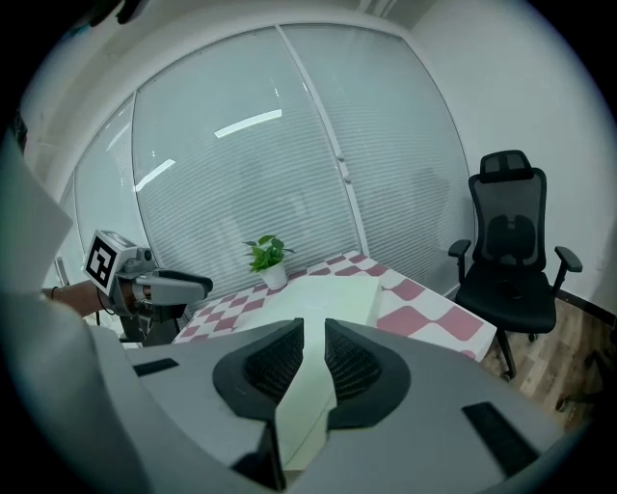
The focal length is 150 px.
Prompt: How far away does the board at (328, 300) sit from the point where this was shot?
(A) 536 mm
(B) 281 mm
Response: (B) 281 mm

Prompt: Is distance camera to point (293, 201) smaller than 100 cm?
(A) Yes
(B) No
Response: (A) Yes

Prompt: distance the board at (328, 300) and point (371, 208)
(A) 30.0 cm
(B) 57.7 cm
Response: (B) 57.7 cm

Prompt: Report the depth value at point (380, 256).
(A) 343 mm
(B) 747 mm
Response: (B) 747 mm

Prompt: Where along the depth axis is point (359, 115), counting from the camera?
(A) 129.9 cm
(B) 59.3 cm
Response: (B) 59.3 cm

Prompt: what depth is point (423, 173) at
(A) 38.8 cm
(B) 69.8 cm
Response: (B) 69.8 cm

